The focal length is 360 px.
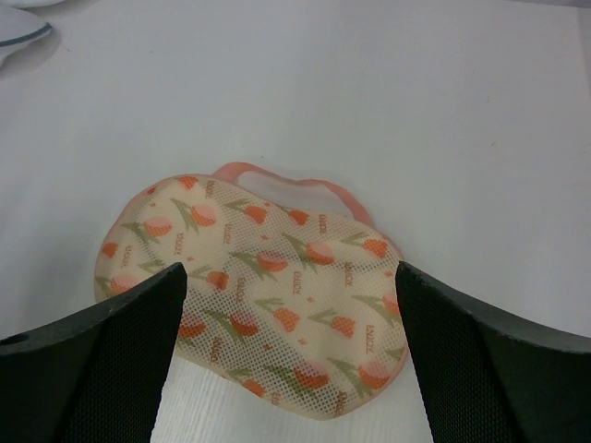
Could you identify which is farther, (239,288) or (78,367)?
(239,288)

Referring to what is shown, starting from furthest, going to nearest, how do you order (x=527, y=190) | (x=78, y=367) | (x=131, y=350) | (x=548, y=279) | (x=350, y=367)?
(x=527, y=190)
(x=548, y=279)
(x=350, y=367)
(x=131, y=350)
(x=78, y=367)

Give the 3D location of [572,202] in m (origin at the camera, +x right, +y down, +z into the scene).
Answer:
(0.313, -0.022, 0.400)

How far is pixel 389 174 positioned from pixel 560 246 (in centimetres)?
19.5

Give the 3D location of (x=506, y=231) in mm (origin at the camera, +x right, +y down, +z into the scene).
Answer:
(231, 10, 390)

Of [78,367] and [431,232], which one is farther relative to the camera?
[431,232]

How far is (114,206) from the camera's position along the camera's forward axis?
42.5cm

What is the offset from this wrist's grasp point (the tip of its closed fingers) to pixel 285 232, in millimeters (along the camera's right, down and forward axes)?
(-6, -11, 211)

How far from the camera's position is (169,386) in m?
0.339

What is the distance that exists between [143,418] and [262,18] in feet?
1.912

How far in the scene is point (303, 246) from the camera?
0.351 m

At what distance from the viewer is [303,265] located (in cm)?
34.2

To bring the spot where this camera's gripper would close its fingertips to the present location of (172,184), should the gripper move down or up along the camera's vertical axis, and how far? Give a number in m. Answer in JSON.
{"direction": "up", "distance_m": 0.062}

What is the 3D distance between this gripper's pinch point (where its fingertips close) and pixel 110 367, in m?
0.076

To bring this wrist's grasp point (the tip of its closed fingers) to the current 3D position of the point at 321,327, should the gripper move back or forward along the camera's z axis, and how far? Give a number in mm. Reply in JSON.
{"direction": "forward", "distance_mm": 165}

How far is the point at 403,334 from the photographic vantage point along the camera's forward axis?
30.7cm

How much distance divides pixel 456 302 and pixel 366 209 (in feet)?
1.008

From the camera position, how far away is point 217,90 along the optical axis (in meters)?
0.495

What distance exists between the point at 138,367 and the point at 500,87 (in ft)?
1.766

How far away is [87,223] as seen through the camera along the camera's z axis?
1.367 feet

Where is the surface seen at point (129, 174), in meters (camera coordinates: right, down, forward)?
(-0.202, -0.059, 0.443)

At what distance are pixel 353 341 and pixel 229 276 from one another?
4.88 inches

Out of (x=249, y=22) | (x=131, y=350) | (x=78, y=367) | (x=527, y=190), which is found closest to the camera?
(x=78, y=367)

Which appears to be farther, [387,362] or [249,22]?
[249,22]

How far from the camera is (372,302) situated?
319 mm

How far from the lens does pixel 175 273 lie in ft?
0.453

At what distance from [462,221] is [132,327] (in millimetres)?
377
